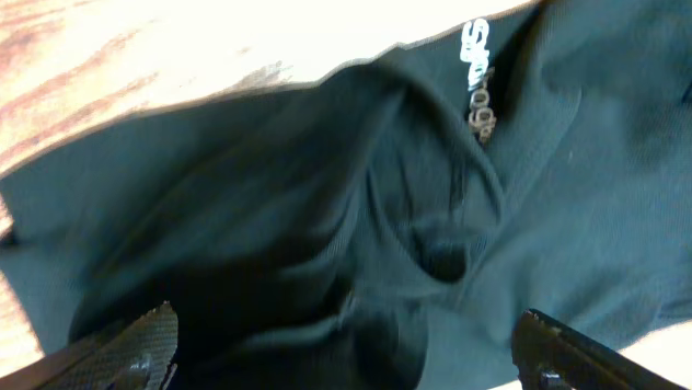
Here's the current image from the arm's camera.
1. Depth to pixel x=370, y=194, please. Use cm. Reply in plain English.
Somewhere near 15.5 cm.
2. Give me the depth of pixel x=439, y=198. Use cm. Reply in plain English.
It's about 15.2 cm away.
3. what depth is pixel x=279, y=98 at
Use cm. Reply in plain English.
Its depth is about 15.5 cm.
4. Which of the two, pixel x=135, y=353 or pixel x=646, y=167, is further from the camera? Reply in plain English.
Looks like pixel x=646, y=167.
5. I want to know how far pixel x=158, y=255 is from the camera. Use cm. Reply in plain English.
Roughly 14.9 cm.
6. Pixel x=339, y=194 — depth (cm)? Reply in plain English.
Roughly 14.9 cm from the viewpoint.
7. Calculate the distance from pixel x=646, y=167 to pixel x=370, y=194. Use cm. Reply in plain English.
Roughly 12.6 cm in a straight line.
